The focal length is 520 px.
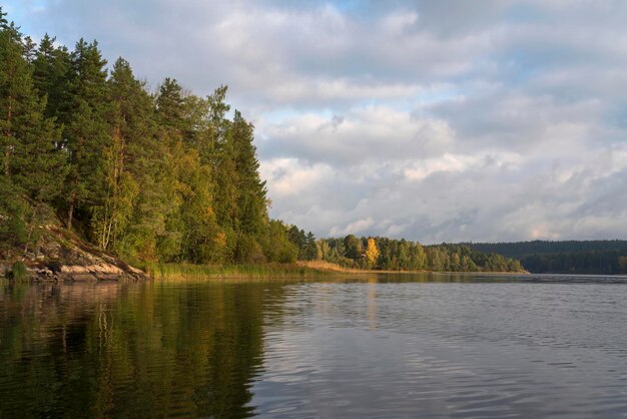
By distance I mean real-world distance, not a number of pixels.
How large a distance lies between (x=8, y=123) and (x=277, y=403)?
57.0 meters

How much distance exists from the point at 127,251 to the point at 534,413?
64258mm

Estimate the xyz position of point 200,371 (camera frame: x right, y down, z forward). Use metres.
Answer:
(-2.92, 4.19, 13.47)

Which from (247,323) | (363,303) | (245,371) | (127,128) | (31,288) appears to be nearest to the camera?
(245,371)

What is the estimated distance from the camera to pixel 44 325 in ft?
70.0

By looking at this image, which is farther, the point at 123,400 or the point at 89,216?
the point at 89,216

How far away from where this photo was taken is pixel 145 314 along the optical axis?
2659 centimetres

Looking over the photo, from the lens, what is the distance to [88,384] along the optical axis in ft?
38.9

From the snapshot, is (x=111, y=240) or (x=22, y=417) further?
(x=111, y=240)

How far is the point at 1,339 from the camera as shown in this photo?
1759 cm

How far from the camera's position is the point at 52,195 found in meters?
60.4

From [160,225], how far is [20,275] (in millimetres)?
21775

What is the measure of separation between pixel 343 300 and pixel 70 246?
3507cm

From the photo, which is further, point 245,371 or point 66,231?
point 66,231

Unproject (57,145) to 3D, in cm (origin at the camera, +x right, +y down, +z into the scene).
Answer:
(-3526, -876, 7162)

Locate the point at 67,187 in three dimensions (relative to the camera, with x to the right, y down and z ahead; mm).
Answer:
(-31481, -2757, 66562)

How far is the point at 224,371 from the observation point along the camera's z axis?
1357 centimetres

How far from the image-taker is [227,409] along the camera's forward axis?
33.3 ft

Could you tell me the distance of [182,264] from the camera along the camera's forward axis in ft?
245

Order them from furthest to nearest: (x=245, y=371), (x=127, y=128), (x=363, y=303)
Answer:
(x=127, y=128) → (x=363, y=303) → (x=245, y=371)

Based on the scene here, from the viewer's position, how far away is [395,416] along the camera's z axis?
32.3 feet

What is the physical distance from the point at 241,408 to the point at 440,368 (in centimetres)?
653

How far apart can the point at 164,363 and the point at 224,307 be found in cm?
1715
